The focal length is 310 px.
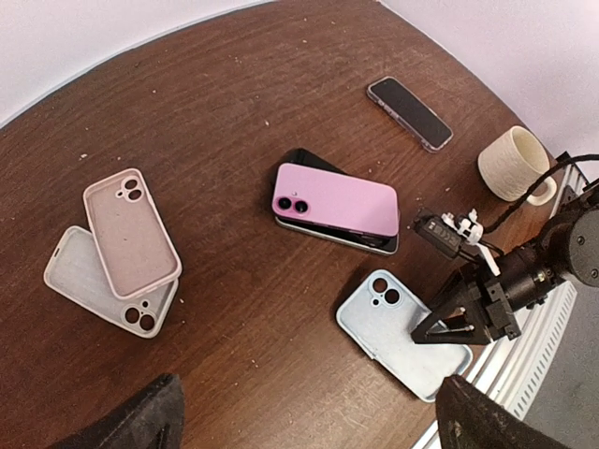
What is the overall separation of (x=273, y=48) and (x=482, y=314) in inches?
19.64

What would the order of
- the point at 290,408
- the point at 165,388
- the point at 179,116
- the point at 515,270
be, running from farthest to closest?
the point at 179,116 → the point at 290,408 → the point at 515,270 → the point at 165,388

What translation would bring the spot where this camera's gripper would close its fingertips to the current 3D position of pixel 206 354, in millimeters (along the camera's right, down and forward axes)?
(-101, 64, 190)

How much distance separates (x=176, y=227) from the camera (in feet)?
1.065

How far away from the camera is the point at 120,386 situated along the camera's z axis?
249 millimetres

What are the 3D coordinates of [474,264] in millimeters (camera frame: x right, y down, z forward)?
(171, 31, 291)

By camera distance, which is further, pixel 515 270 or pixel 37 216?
pixel 37 216

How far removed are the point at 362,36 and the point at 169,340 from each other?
62.3 cm

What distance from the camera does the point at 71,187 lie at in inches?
12.27

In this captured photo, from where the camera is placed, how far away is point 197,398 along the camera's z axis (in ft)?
0.867

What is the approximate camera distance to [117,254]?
0.922 feet

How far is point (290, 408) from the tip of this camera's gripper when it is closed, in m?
0.221

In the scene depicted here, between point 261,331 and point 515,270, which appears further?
point 261,331

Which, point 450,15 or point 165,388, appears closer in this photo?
point 165,388

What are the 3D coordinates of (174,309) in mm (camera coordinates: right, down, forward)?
(-134, 75, 293)

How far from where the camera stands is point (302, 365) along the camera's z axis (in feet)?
0.979

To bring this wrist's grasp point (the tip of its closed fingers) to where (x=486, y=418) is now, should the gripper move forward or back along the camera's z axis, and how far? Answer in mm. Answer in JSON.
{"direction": "back", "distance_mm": 30}

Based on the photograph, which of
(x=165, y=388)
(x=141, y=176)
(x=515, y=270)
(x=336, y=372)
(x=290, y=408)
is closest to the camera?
(x=165, y=388)

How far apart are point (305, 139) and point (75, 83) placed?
1.276ft

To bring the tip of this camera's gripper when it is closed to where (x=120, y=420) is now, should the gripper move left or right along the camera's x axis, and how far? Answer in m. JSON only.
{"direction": "left", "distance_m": 0.048}

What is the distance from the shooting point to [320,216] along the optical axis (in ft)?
1.104

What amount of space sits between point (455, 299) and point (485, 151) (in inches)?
12.48

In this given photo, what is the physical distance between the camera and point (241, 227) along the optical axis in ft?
1.117

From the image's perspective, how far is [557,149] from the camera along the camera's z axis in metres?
0.584

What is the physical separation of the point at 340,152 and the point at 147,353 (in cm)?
33.3

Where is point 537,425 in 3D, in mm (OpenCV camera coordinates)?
(330, 274, 312)

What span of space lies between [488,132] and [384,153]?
263mm
